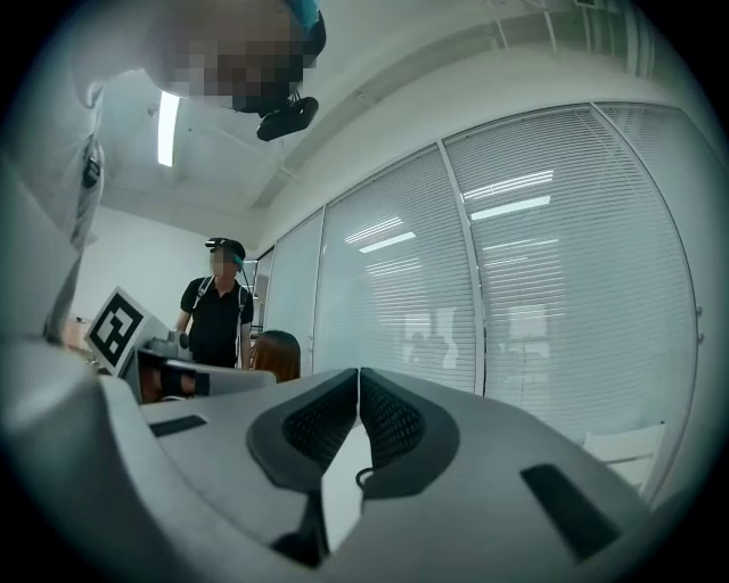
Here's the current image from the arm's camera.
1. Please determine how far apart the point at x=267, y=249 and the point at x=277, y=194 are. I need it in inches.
42.7 in
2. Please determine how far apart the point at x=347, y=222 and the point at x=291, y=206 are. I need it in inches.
51.2 in
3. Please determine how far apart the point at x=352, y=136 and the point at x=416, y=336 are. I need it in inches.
77.9 in
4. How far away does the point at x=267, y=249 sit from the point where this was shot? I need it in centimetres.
233.5 cm
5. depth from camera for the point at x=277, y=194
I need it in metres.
2.568 m
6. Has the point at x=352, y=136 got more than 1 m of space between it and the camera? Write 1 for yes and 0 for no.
1
